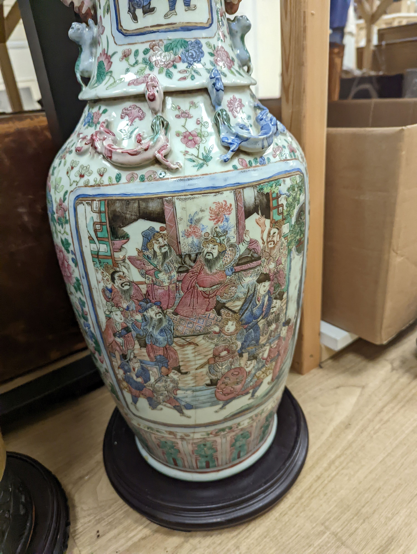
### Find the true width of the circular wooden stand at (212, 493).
I'd estimate 27.0 cm.

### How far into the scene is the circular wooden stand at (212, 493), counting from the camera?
It's 79.2 cm away.

